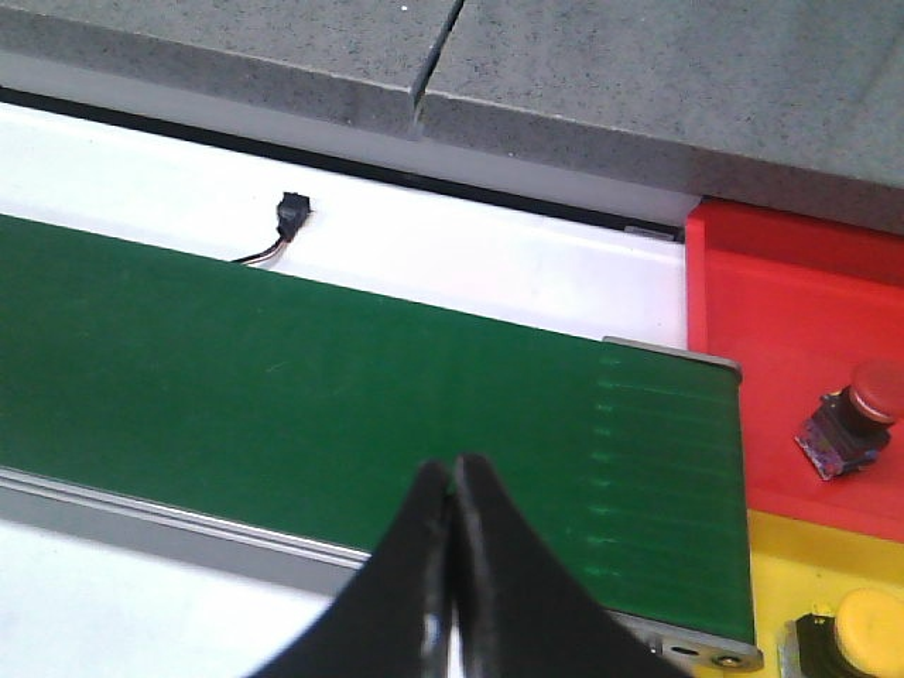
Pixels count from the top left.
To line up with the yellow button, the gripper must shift right.
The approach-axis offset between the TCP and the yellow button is 144 millimeters.
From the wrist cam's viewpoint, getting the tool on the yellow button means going down.
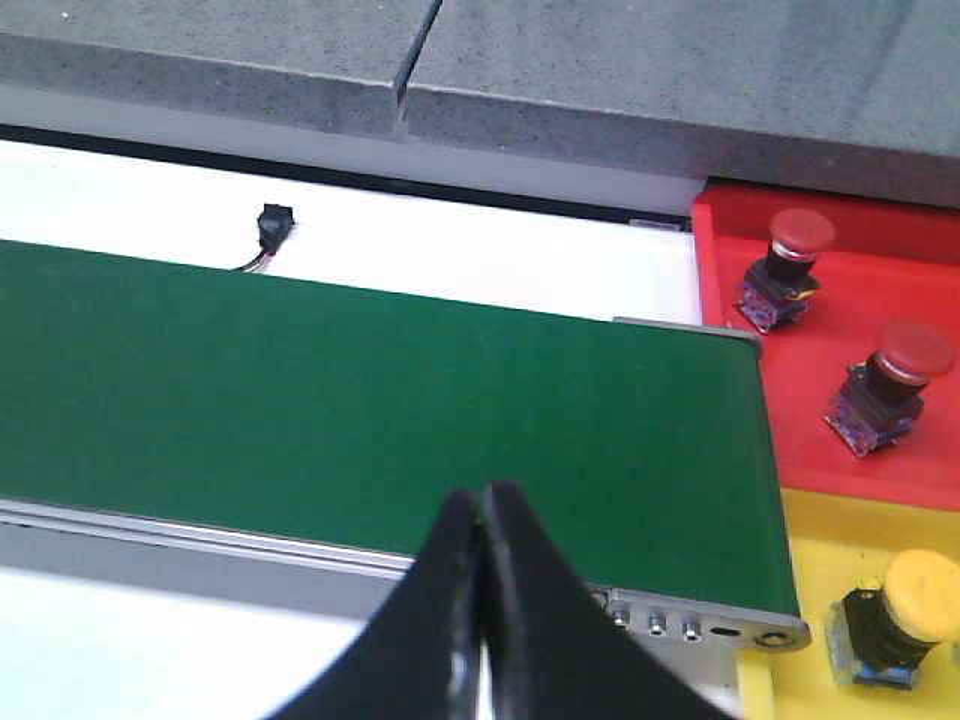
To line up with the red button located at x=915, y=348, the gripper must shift right.
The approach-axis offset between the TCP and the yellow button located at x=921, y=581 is 149 millimeters.
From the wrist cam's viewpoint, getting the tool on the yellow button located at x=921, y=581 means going down.
